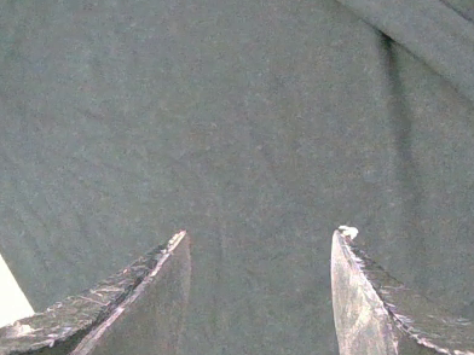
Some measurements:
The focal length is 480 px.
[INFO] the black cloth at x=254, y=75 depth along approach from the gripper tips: 6.7 inches
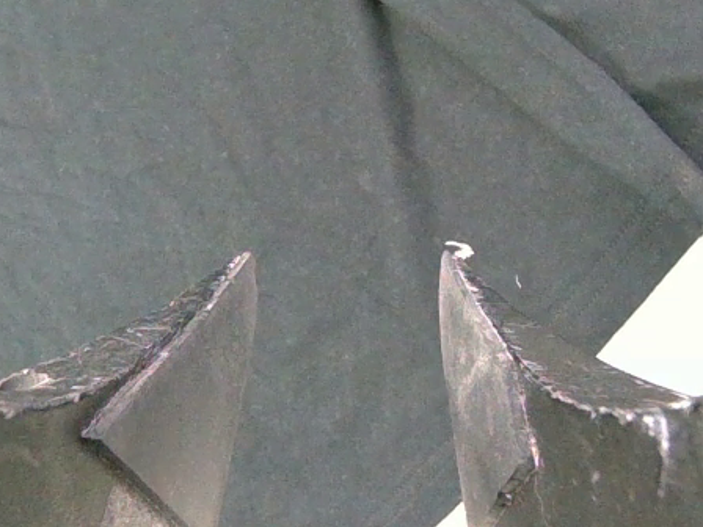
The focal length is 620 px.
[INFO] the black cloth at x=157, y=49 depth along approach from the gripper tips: 6.6 inches
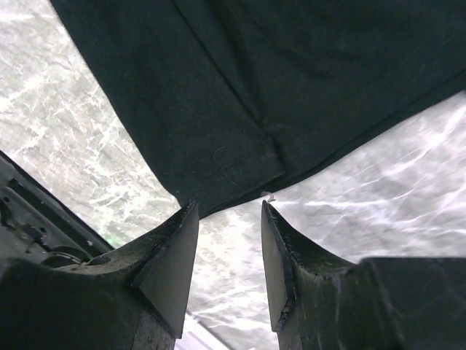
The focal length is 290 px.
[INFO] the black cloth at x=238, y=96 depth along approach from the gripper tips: 2.7 inches
